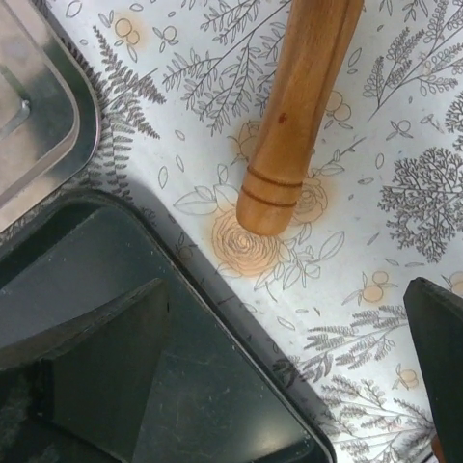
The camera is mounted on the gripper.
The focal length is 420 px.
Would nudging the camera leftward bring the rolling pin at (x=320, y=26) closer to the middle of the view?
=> No.
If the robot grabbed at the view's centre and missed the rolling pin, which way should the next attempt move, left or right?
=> Right.
